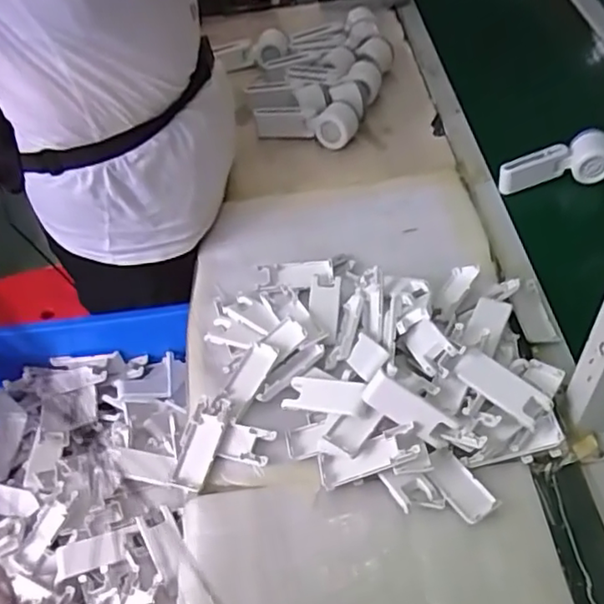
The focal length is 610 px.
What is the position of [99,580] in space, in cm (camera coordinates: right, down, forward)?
(-21.9, 30.4, 63.6)

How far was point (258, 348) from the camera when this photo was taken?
28.38 inches

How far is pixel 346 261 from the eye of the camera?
2.757 feet

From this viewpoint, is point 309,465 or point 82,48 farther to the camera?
point 82,48

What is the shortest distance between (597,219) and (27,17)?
788mm

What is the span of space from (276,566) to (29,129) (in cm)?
57.1

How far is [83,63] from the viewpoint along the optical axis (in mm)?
725

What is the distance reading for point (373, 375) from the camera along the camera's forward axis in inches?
24.62

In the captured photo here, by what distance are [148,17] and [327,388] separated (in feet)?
1.417

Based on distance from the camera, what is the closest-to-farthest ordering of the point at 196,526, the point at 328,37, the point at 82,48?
the point at 196,526 → the point at 82,48 → the point at 328,37

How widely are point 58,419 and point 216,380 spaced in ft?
0.942

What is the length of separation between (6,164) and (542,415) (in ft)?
2.533

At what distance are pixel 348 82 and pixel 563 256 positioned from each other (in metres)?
0.454

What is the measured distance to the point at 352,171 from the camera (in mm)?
989

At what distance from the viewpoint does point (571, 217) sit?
0.962 metres

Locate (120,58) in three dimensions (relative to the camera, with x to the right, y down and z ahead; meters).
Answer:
(-0.192, -0.251, 0.729)

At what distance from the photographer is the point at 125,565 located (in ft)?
2.104

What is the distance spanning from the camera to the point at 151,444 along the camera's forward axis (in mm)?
755

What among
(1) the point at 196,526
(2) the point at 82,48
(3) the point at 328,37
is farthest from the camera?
(3) the point at 328,37

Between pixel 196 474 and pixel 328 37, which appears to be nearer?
pixel 196 474

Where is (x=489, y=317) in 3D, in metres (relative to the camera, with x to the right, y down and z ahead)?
(0.215, 0.022, 0.696)

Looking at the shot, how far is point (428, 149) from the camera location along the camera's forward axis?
3.282 feet

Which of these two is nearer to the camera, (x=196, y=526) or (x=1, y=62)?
(x=196, y=526)
